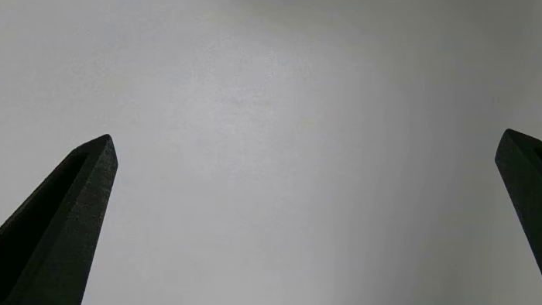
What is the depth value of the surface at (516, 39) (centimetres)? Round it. Roughly 23 centimetres from the viewpoint.
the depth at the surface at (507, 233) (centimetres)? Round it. 27 centimetres.
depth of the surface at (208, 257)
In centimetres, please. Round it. The surface at (208, 257) sits about 28 centimetres away.
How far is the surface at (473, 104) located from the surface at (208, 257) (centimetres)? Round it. Estimated: 16 centimetres.
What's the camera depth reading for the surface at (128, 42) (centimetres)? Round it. It's about 24 centimetres away.
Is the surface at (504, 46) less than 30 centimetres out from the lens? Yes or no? Yes.
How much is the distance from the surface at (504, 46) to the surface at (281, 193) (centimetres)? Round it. Straight line: 13 centimetres.
